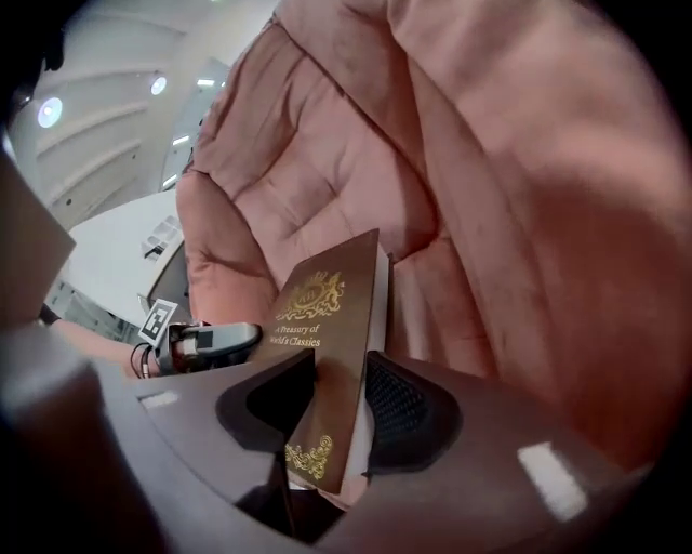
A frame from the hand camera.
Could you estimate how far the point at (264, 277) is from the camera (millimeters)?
351
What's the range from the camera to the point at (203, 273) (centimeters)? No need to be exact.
30
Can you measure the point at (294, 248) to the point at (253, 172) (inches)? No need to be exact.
7
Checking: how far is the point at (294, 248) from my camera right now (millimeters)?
318
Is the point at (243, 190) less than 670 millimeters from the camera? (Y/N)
Y
